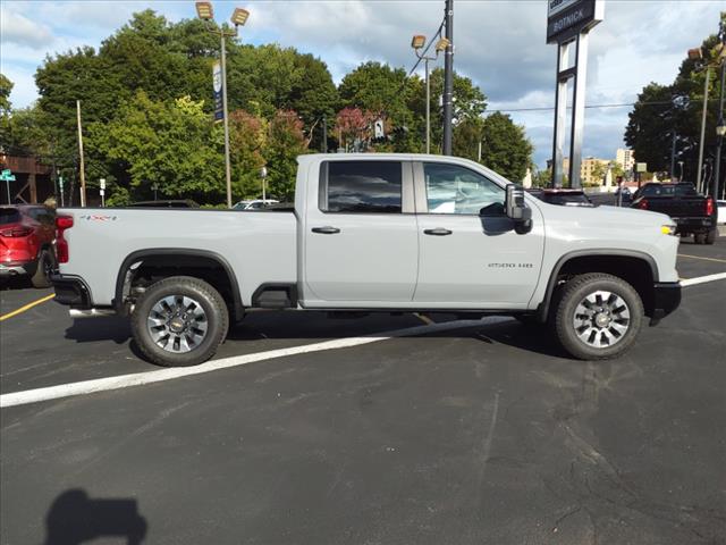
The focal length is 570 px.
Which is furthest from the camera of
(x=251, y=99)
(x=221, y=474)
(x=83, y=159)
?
(x=251, y=99)

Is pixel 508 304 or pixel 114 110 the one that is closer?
pixel 508 304

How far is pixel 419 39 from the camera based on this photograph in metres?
19.2

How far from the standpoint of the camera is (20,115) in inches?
2184

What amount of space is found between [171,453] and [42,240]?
27.0ft

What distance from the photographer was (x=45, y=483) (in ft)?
10.7

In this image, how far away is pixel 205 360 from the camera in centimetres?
544

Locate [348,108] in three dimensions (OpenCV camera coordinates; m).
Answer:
(-1.50, -17.28, 60.50)

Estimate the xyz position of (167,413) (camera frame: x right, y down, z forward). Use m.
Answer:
(-1.44, 1.04, 4.23)

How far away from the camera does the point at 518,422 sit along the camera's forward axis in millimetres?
3953

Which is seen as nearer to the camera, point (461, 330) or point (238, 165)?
point (461, 330)

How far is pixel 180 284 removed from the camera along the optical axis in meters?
5.21

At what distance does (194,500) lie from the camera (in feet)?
9.99

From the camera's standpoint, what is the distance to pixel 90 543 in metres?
2.68

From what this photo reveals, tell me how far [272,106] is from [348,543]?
2434 inches

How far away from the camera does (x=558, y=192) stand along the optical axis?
53.2 ft

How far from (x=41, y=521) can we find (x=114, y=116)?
52064 millimetres

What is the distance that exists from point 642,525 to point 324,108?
215 feet

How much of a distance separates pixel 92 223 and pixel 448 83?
36.3ft

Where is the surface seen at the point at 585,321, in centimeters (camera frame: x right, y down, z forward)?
(205, 45, 528)

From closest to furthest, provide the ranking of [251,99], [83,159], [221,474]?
[221,474], [83,159], [251,99]

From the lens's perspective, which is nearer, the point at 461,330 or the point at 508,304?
the point at 508,304

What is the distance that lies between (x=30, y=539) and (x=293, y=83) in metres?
67.0
